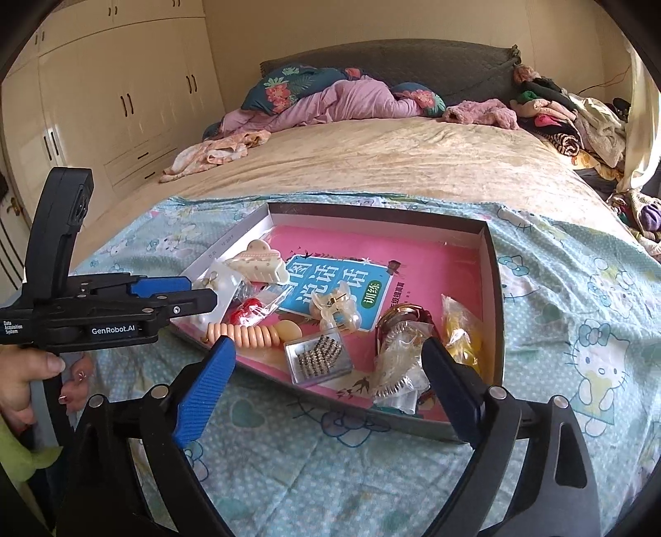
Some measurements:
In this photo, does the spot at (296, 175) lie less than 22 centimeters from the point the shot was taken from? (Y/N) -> N
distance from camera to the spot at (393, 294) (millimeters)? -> 228 millimeters
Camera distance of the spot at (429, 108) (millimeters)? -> 1093 millimeters
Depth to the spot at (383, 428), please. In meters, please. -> 0.14 meters
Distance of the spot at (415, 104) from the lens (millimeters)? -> 1113 millimeters
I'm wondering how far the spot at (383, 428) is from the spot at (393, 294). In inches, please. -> 5 inches
